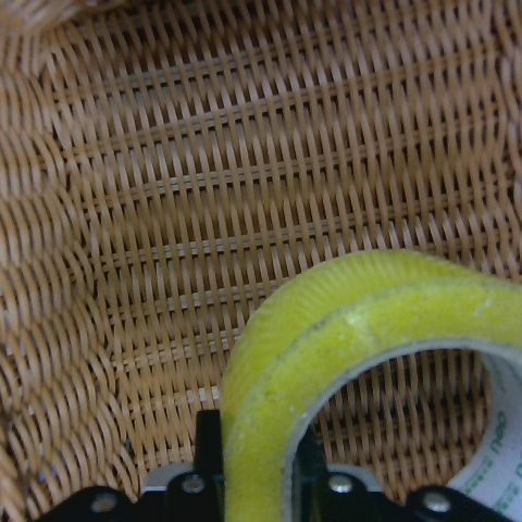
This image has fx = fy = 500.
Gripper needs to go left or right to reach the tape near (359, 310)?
Hmm, right.
